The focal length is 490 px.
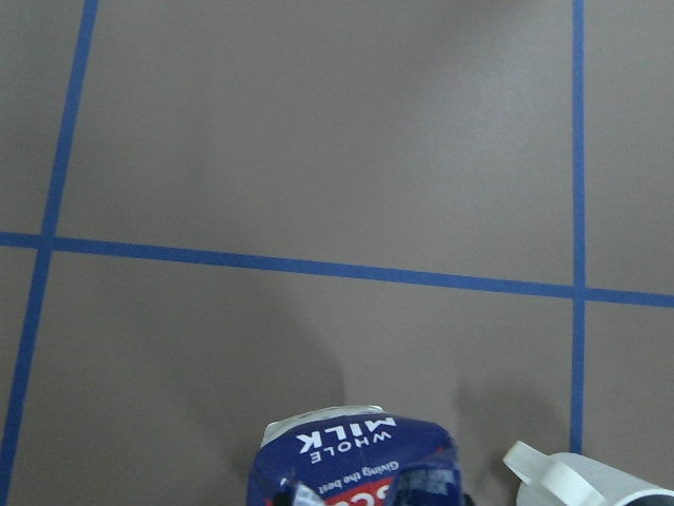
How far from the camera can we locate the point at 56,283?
34.1cm

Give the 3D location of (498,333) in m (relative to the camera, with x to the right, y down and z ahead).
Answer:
(0.122, 0.059, 0.371)

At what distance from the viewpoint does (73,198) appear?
35.0 centimetres

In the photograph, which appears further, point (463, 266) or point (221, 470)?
point (463, 266)

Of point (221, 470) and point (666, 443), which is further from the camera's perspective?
point (666, 443)

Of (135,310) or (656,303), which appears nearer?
(135,310)

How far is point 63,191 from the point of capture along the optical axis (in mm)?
350

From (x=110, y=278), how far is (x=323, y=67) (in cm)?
22.6

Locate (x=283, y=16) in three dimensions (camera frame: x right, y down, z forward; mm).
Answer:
(-43, -190, 388)

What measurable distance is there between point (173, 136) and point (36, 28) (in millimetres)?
132

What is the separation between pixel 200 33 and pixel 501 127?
0.816ft

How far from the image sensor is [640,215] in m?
0.398

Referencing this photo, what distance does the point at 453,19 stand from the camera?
1.328 feet

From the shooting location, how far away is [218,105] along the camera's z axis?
37.2cm

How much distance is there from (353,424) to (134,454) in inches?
8.20

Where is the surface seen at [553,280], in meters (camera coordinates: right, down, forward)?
(0.168, 0.020, 0.382)

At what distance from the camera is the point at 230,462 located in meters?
0.336

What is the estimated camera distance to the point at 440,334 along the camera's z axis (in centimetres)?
36.6

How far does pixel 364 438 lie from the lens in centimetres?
18.9

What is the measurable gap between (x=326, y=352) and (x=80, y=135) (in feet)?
0.786

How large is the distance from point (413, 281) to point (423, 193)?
2.74 inches
